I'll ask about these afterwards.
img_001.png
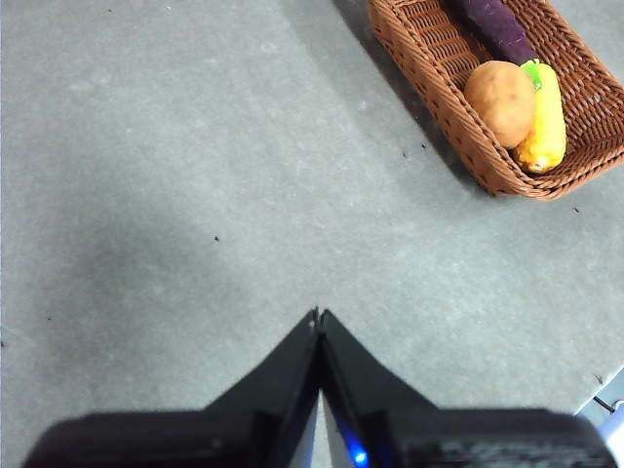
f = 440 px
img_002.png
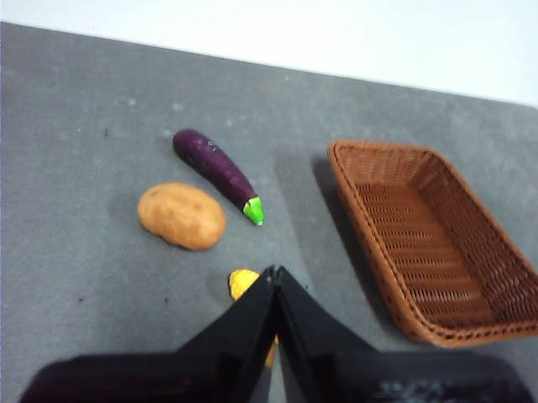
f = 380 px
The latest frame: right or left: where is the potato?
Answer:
left
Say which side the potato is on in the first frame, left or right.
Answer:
right
